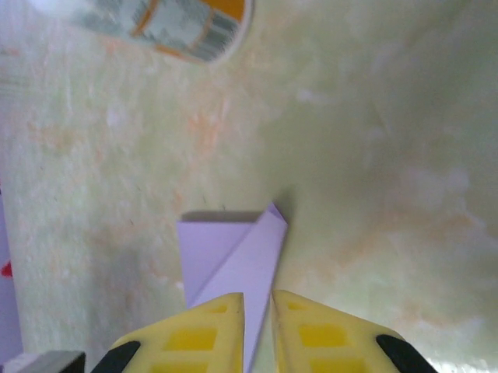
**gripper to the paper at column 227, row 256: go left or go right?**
With respect to the fingers, the paper is located on the left.

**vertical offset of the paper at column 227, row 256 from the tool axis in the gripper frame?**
In gripper coordinates, the vertical correction needed to align with the paper at column 227, row 256 is 3.5 cm down.

